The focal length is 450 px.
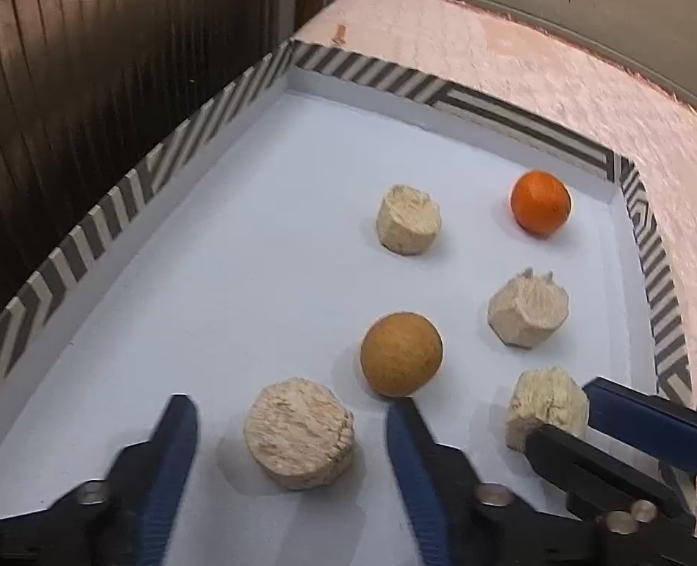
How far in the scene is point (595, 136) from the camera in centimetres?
32.4

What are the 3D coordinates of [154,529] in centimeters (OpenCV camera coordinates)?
(-3.6, 4.7, 7.1)

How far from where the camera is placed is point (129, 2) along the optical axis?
1.003 ft

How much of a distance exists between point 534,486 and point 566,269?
11.3 centimetres

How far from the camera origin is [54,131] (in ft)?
0.917

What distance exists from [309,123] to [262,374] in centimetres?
15.7

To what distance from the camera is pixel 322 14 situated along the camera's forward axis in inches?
15.89

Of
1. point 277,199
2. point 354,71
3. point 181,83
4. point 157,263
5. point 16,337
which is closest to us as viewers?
point 16,337

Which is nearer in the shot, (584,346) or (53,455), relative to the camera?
(53,455)

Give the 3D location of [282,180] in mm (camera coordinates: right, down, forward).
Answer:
(-31, -49, 211)

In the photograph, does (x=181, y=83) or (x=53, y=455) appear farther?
(x=181, y=83)

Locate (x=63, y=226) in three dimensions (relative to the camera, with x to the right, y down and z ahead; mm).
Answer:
(-240, -51, 328)

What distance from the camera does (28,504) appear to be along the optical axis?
10.1cm

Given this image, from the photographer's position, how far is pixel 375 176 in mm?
224

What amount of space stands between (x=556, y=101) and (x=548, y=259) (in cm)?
23.0

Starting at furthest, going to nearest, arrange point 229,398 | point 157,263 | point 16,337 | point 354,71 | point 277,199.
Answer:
point 354,71 → point 277,199 → point 157,263 → point 229,398 → point 16,337

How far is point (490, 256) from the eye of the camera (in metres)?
0.202

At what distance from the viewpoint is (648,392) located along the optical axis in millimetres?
155

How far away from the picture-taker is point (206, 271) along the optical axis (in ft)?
0.555

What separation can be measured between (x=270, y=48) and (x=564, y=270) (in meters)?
0.637

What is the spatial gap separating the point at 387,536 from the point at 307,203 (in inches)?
5.60

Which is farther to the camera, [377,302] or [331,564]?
[377,302]

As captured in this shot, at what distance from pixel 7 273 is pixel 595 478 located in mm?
369
